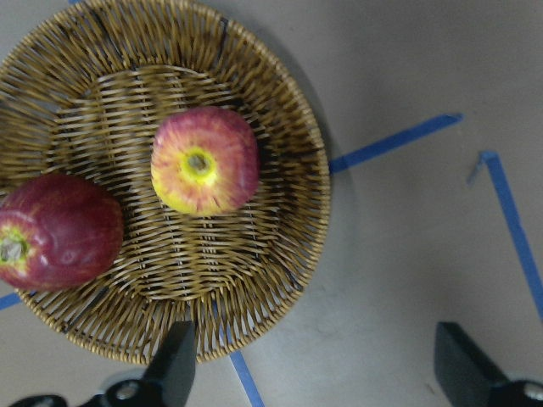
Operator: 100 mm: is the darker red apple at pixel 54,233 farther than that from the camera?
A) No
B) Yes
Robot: B) Yes
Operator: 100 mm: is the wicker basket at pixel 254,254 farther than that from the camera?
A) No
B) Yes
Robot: B) Yes
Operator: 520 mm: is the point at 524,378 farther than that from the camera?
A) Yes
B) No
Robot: B) No
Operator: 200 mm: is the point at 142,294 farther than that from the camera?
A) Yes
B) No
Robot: A) Yes
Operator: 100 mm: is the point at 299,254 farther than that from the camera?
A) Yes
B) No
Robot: A) Yes
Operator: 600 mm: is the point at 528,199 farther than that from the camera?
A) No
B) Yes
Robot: A) No
